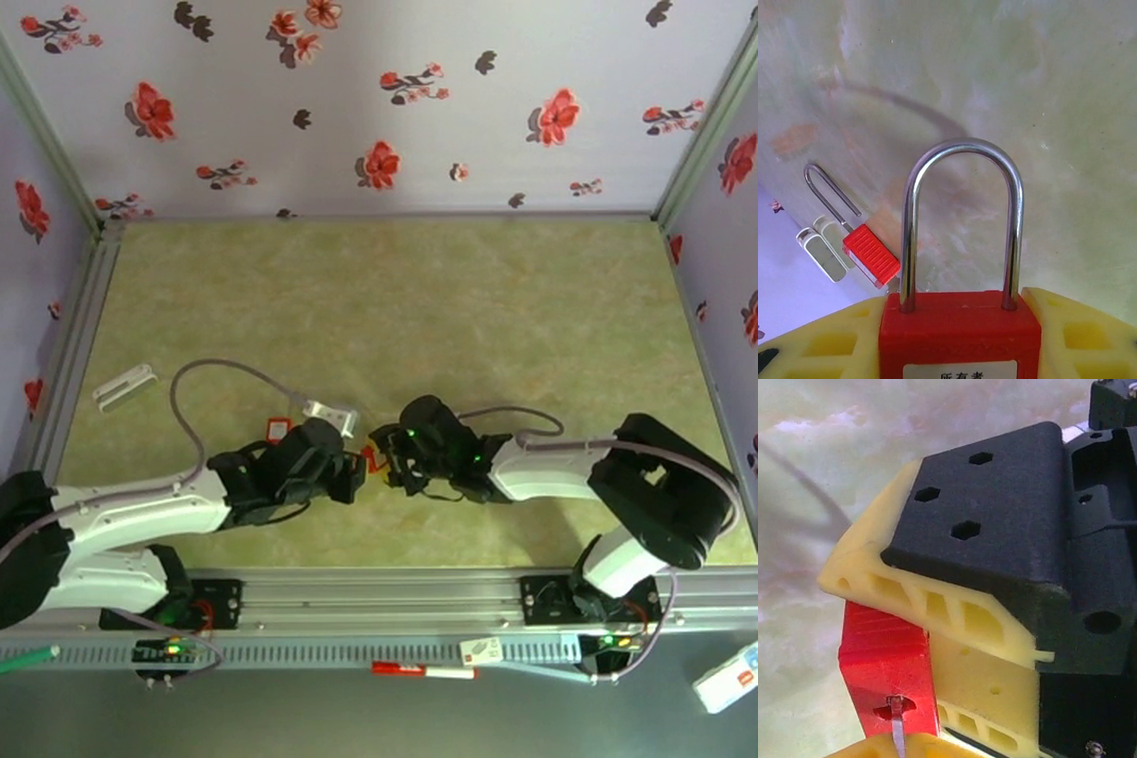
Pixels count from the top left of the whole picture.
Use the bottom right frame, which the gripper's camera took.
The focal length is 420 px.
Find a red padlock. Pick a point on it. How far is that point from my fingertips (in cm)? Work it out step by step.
Where the fingertips would meet: at (904, 729), depth ≈ 9.5 cm
Red padlock: at (883, 674), depth ≈ 9.6 cm
Ahead = object depth - fingertip depth = 9.6 - 9.5 = 0.1 cm
Right of the fingertips ≈ -0.5 cm
Down from the fingertips ≈ -1.2 cm
Distance = √(ahead² + right² + down²) = √(0.1² + (-0.5)² + (-1.2)²) = 1.3 cm
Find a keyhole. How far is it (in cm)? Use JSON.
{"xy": [892, 708], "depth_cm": 9.9}
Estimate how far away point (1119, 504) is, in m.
0.089
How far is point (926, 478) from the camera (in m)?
0.099
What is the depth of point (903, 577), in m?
0.089
